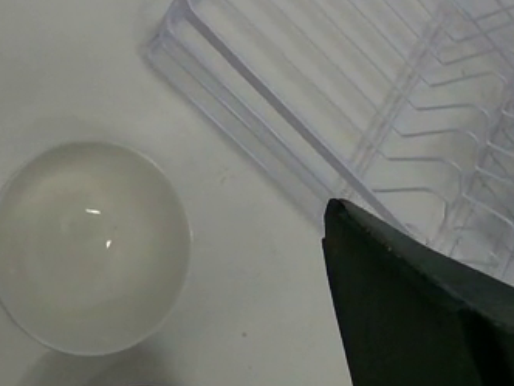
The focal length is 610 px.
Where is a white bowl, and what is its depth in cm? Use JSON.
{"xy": [87, 234], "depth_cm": 38.1}
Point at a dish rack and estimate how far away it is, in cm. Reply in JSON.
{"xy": [389, 33], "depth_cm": 55.6}
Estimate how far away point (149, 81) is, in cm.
44.0
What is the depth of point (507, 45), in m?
0.625
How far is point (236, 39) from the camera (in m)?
0.482
